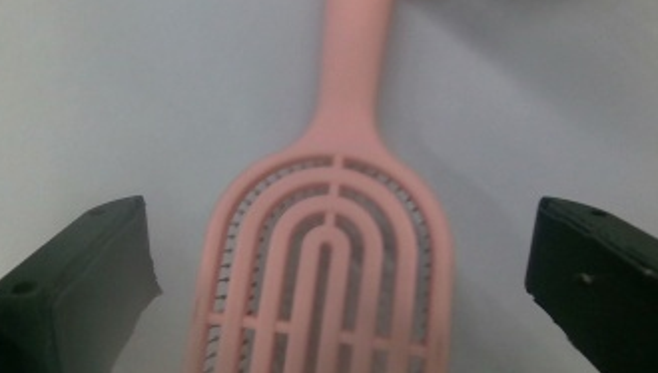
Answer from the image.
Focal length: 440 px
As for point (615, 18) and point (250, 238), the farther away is point (615, 18).
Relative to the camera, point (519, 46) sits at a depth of 17 cm.
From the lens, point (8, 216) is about 18 cm away.
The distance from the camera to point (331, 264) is 13 cm.
